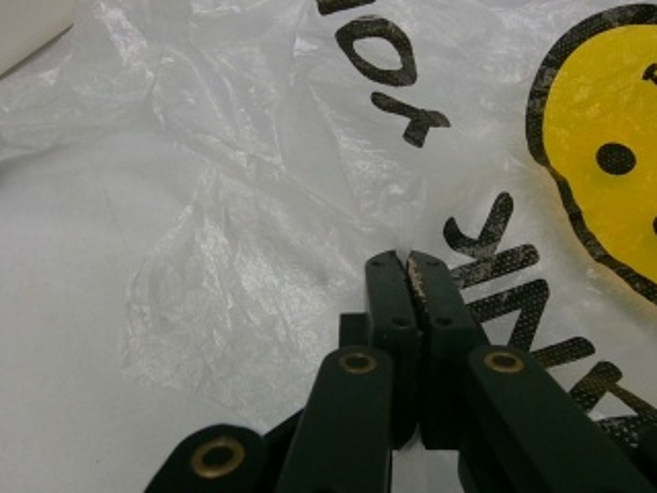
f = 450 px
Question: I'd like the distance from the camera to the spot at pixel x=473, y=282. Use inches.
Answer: about 4.6 inches

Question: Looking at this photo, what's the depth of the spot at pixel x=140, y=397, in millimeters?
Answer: about 133 millimeters

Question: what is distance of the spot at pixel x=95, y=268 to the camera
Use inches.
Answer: about 6.3 inches

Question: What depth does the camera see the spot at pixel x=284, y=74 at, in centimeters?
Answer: about 17.3 centimeters

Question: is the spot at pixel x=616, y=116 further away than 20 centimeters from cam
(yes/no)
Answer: no

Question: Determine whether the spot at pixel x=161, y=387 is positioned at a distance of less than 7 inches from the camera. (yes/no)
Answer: yes

